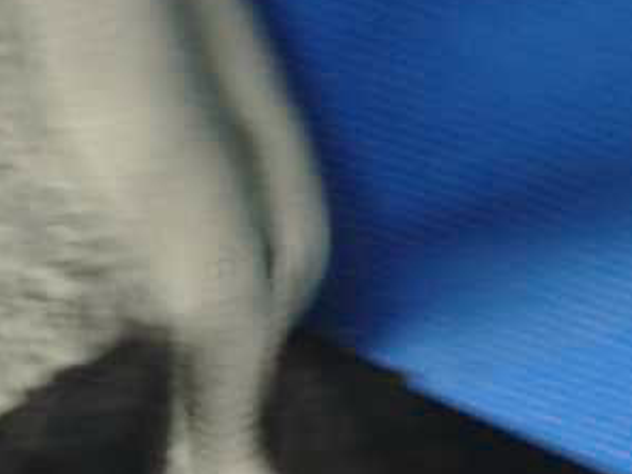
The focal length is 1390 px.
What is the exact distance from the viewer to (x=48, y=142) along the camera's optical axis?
0.145 m

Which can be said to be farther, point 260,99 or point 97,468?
point 260,99

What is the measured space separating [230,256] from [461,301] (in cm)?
2.8

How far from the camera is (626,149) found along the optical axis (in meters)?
0.150

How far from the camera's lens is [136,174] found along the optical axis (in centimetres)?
14.2

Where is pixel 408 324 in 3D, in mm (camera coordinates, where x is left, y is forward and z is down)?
(-10, 155, 10)

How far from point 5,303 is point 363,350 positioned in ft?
0.132

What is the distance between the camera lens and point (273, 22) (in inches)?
5.66

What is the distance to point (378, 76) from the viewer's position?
5.78 inches

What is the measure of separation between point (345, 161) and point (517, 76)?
20 mm

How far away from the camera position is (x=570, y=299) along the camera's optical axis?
155 millimetres

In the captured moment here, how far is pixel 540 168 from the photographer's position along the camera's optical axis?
15.1 centimetres

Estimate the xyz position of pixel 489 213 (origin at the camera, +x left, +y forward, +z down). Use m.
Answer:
(-0.019, 0.152, -0.002)

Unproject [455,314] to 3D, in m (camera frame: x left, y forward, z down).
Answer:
(-0.015, 0.155, 0.009)

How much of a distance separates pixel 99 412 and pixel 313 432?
1.8 centimetres

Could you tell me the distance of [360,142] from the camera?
0.149 m

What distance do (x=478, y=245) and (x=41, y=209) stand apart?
47mm

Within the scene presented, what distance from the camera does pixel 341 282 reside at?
15.3 cm

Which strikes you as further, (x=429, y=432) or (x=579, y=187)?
(x=579, y=187)

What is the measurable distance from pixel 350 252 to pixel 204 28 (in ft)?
0.097
